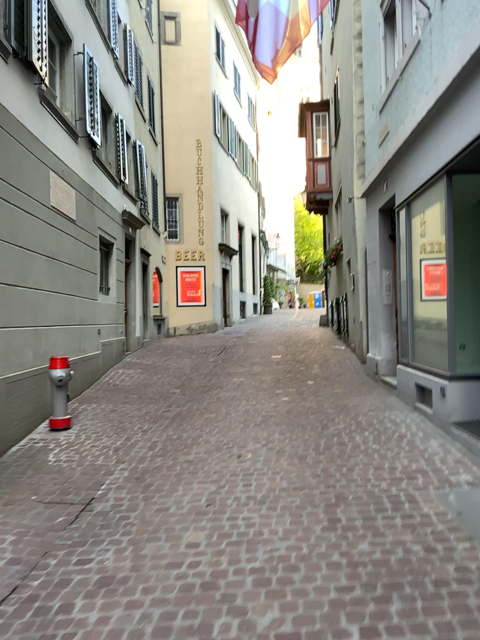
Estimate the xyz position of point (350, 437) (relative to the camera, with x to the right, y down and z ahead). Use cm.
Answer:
(99, 111, 469)

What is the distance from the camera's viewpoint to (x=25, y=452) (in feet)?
15.5

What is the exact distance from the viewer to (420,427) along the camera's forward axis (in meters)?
4.93

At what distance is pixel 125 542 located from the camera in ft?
9.94

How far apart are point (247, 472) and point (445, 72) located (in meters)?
3.46

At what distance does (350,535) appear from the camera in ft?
9.43

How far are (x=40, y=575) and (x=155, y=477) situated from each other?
1327mm

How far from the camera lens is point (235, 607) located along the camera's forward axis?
7.60 ft

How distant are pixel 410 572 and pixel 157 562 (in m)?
1.27

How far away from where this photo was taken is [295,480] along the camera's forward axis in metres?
3.76

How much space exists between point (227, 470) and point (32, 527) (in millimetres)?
1440

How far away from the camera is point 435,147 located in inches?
192

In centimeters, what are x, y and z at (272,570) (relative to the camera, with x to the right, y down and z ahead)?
(16, 126, 260)

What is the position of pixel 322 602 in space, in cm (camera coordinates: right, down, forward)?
(36, 125, 229)

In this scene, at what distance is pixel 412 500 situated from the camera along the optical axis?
328 centimetres

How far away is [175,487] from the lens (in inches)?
150
